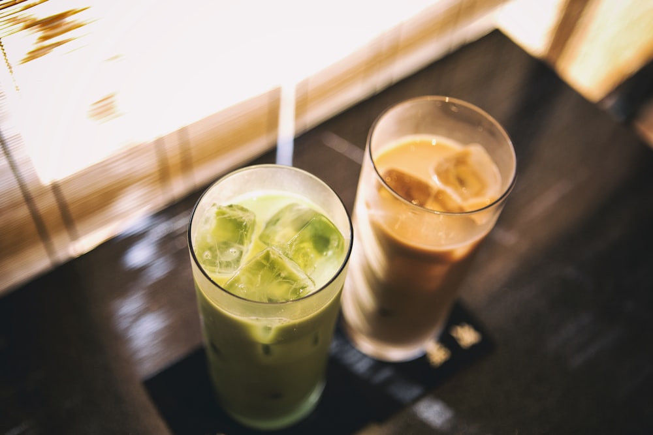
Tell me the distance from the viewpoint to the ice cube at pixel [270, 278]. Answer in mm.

412

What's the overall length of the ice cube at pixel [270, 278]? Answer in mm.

36

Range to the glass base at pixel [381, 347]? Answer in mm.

513

